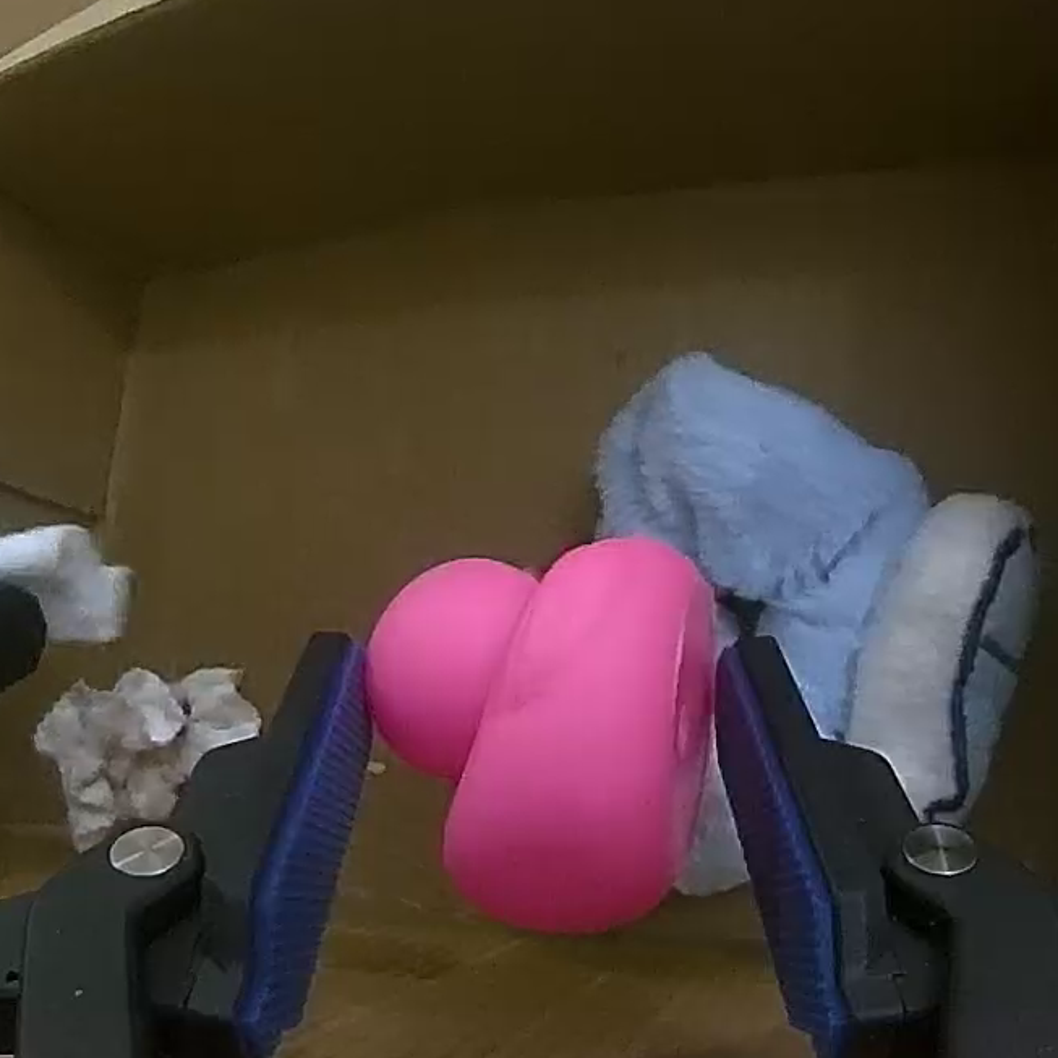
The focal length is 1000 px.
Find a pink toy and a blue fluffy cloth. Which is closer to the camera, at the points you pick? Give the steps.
Pink toy: at (559, 695), depth: about 10.0 cm
Blue fluffy cloth: at (731, 469), depth: about 16.7 cm
Compare the depths: 10.0 < 16.7
Closer to the camera: pink toy
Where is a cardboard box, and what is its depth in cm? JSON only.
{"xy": [759, 8], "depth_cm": 17.4}
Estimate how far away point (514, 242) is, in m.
0.253
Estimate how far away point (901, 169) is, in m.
0.218
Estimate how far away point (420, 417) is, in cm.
24.6
